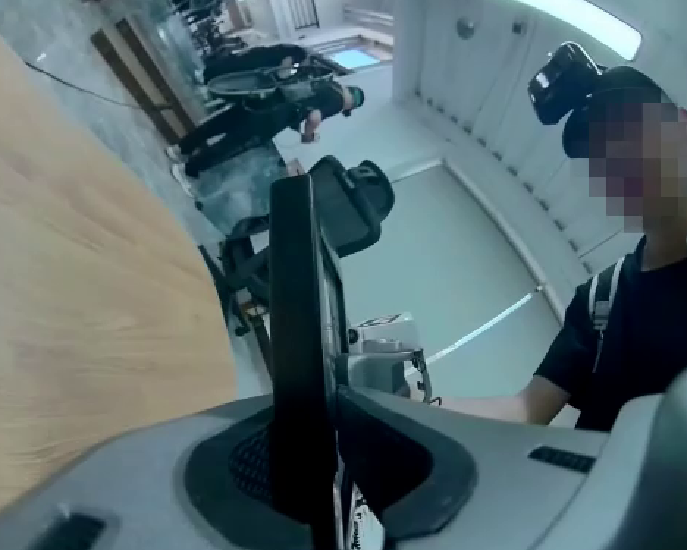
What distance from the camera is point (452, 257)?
197.5cm

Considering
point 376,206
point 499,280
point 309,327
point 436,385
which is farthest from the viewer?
point 499,280

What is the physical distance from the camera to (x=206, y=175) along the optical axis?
4.874 ft

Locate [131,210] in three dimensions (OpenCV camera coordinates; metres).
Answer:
(-0.327, -0.105, 0.250)

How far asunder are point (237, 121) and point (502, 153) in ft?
8.078

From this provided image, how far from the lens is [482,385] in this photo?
1.585 metres

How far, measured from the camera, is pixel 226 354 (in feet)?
1.263

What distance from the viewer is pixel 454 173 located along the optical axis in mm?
2296

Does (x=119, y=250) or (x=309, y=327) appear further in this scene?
(x=119, y=250)

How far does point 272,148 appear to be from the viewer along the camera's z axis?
1548 millimetres

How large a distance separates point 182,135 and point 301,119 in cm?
102.4

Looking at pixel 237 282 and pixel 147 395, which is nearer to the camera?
pixel 147 395

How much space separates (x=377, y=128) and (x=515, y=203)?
5.709 ft

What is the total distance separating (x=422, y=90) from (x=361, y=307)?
2.867 m

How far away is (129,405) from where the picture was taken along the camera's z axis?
0.504 feet

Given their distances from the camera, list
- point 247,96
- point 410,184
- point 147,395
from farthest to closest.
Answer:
point 410,184, point 247,96, point 147,395

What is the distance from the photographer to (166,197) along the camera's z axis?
3.596 feet

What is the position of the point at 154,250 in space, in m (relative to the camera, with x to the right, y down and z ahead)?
(-0.306, -0.043, 0.286)

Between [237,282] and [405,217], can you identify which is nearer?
[237,282]

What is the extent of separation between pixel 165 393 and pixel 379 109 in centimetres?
341.0

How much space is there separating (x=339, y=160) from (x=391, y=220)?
89.2 centimetres

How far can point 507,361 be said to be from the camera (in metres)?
1.626

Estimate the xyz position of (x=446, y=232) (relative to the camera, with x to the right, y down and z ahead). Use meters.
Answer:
(1.001, -0.410, 2.064)
